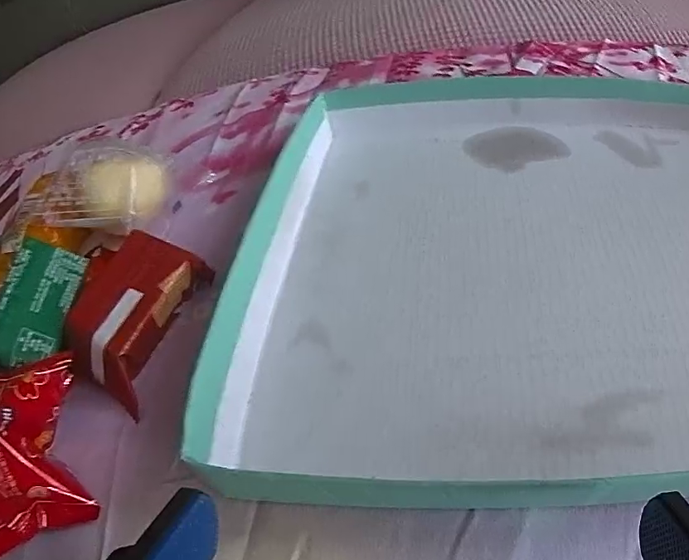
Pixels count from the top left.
What is the depth value of the full shallow teal-rimmed white tray at 333,489 (centimetres)?
About 14.0 cm.
Straight-line distance, the full shallow teal-rimmed white tray at 333,489 to the surface at 146,102 (centimetres)?
About 57.2 cm.
Give me the depth of the surface at 218,166. In centimetres, please.
About 33.0 cm.
